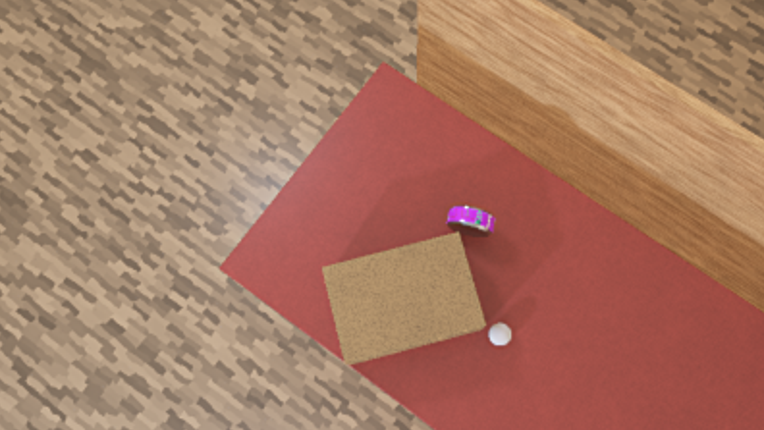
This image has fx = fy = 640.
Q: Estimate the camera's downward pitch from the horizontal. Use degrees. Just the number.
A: 75
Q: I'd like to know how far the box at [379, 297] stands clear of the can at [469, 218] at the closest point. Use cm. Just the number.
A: 1.8
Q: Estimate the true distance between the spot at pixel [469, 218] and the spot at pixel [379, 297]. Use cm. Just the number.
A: 21.4
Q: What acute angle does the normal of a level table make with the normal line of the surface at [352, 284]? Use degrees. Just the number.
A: 0
